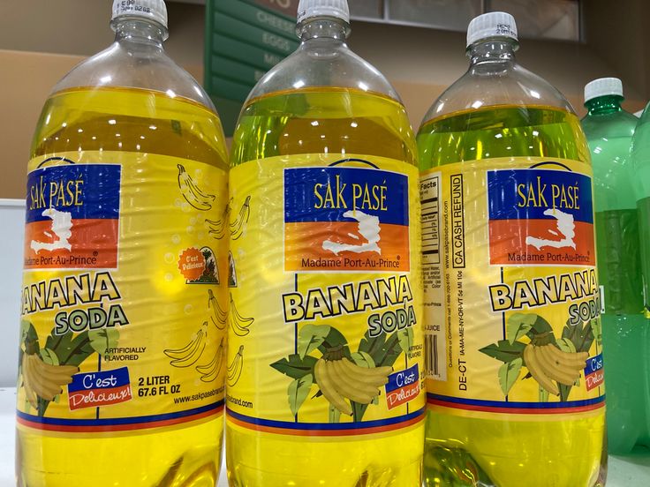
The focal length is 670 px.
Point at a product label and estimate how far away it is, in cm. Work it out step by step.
Location: (121, 294)
Endpoints: (113, 429), (132, 153)
Span in pixels = √((132 - 113)² + (429 - 153)²) = 277 px
Physical span ≈ 15.3 cm
Depth = focal length · physical span / span in pixels = 670 · 15.3 / 277 = 37.0 cm
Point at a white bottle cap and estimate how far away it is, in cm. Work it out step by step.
Location: (491, 26)
Endpoints: (467, 32), (515, 22)
Span in pixels = √((515 - 467)² + (32 - 22)²) = 49 px
Physical span ≈ 3.1 cm
Depth = focal length · physical span / span in pixels = 670 · 3.1 / 49 = 42.4 cm
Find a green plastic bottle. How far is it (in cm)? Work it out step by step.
Location: (619, 260)
Endpoints: (606, 78), (630, 448)
Span in pixels = √((630 - 606)² + (448 - 78)²) = 371 px
Physical span ≈ 27.1 cm
Depth = focal length · physical span / span in pixels = 670 · 27.1 / 371 = 48.9 cm
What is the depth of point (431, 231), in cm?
42.1
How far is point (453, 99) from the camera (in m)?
0.463
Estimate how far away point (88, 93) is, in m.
0.412
